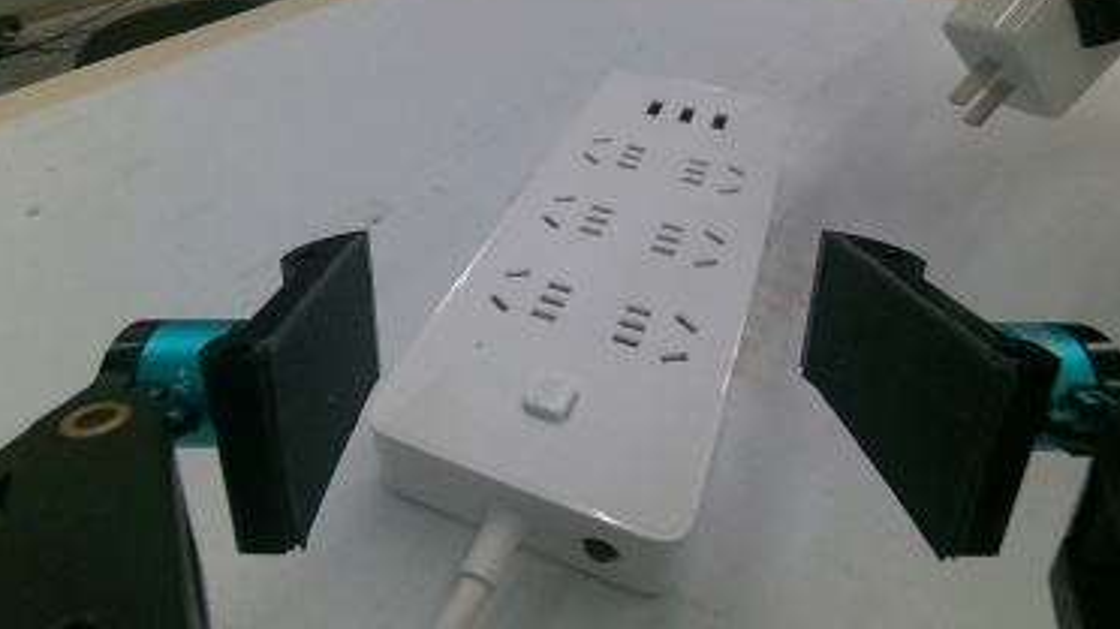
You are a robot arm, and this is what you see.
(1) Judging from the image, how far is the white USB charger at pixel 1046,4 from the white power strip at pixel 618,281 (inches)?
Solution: ~5.7 inches
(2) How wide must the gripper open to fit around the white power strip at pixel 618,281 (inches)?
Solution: I'd put it at 3.4 inches.
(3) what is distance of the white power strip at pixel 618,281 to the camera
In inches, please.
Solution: Roughly 8.1 inches from the viewpoint.
